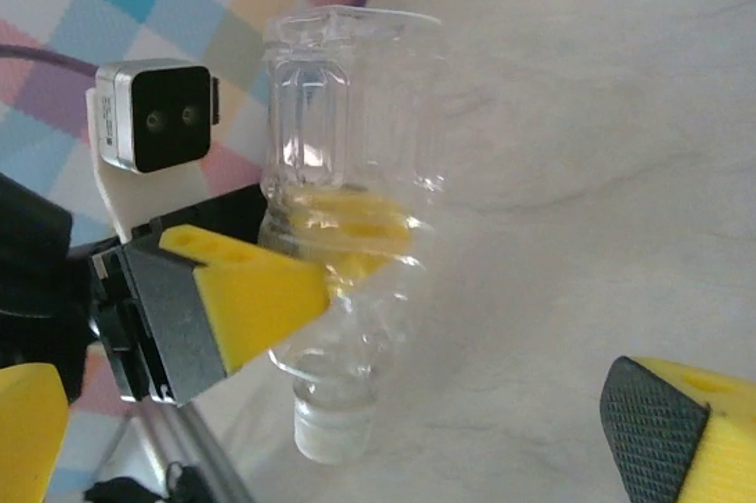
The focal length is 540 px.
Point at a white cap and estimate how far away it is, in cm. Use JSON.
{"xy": [329, 437], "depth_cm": 19.6}
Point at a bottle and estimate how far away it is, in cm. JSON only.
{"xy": [351, 181], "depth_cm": 19.3}
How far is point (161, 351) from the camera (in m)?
0.184
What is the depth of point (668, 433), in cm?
7.7
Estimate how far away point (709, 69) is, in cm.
39.3
